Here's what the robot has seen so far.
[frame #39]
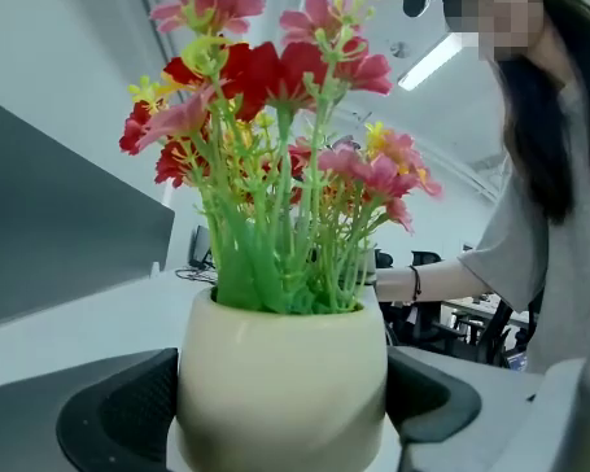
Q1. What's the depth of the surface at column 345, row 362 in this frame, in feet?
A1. 0.2 ft

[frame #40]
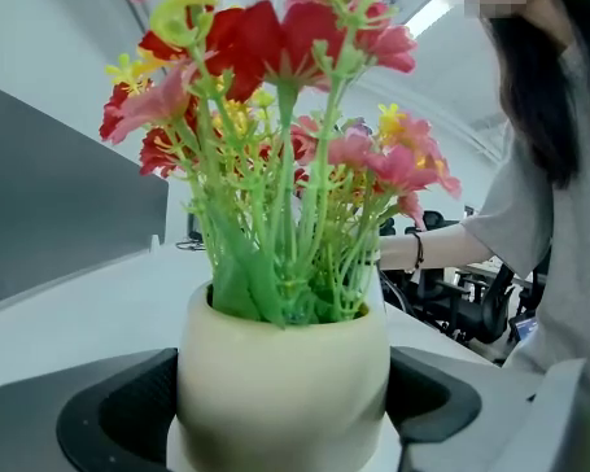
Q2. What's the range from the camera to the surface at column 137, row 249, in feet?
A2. 1.6 ft

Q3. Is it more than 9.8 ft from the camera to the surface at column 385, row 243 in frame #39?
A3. no

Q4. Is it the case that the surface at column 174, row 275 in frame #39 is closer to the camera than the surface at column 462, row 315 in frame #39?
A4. yes

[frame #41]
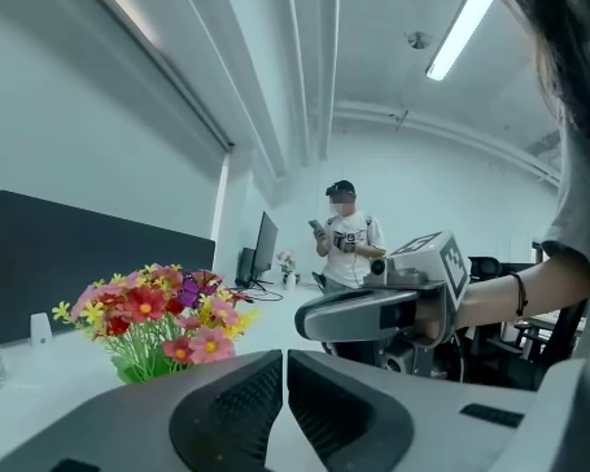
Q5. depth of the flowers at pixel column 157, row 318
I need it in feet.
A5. 0.4 ft

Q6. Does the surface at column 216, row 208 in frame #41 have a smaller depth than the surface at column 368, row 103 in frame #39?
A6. yes

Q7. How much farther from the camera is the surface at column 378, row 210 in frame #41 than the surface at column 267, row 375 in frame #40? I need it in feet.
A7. 6.9 ft

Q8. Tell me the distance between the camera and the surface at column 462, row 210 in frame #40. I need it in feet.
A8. 8.8 ft

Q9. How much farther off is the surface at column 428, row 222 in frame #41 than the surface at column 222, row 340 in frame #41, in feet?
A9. 6.4 ft

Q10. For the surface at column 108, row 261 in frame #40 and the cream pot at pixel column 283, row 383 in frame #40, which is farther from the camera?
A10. the surface at column 108, row 261 in frame #40

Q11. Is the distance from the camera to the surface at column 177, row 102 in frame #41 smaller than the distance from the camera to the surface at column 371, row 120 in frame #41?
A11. yes

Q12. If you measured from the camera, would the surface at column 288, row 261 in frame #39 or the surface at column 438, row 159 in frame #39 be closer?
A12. the surface at column 288, row 261 in frame #39

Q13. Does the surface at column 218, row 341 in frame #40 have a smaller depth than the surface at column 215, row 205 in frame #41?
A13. yes

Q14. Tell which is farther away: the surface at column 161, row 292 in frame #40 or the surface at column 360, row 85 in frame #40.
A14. the surface at column 360, row 85 in frame #40

